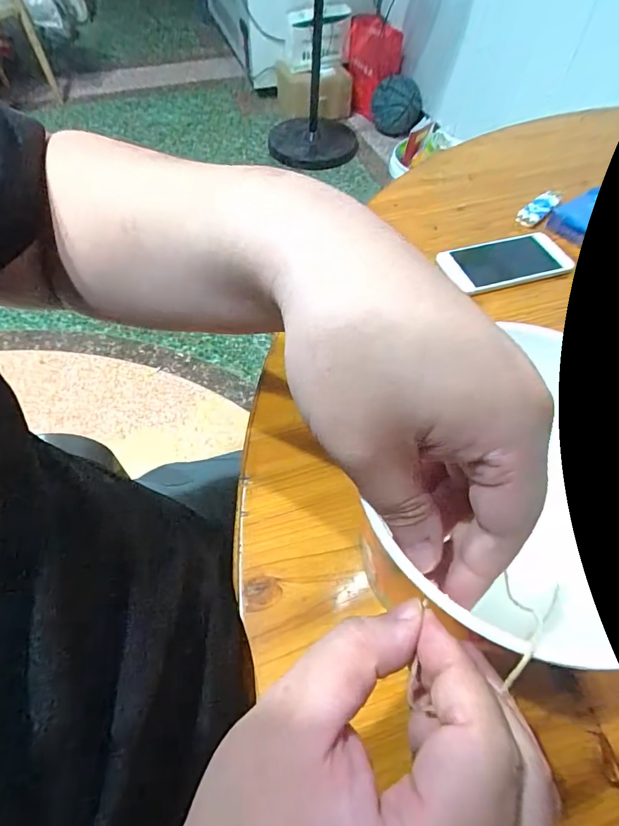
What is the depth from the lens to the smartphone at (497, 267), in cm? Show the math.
Edge pixels: (446, 275), (562, 250)
True size across the view ≈ 12.4 cm
Size in pixels = √((562 - 446)² + (275 - 250)²) = 119 px
Focal length ≈ 440 px
Depth = focal length × true size / size in pixels = 440 × 12.4 / 119 = 45.8 cm
